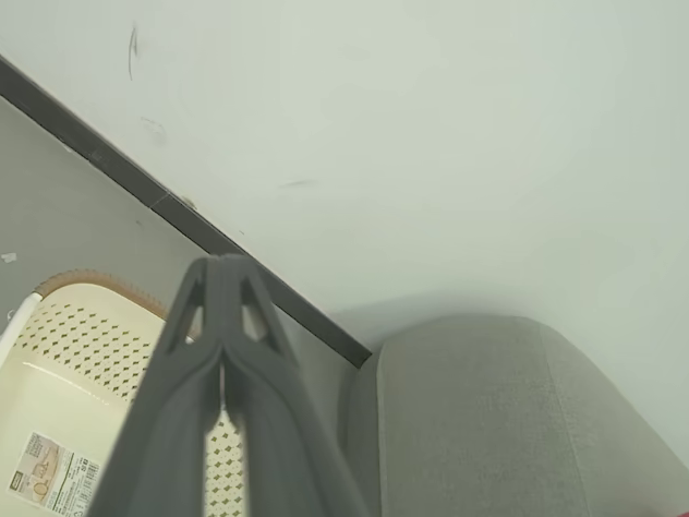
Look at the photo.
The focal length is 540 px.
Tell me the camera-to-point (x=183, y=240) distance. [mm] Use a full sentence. Point (x=183, y=240) is at a depth of 730 mm.
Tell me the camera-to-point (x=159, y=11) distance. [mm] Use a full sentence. Point (x=159, y=11) is at a depth of 499 mm.
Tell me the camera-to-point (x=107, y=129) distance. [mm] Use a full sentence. Point (x=107, y=129) is at a depth of 607 mm.
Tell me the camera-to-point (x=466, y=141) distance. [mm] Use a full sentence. Point (x=466, y=141) is at a depth of 633 mm.
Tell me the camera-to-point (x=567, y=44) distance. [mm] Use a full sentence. Point (x=567, y=44) is at a depth of 541 mm.
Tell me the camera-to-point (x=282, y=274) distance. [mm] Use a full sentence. Point (x=282, y=274) is at a depth of 828 mm.
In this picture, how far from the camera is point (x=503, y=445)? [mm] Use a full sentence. Point (x=503, y=445) sits 638 mm from the camera.
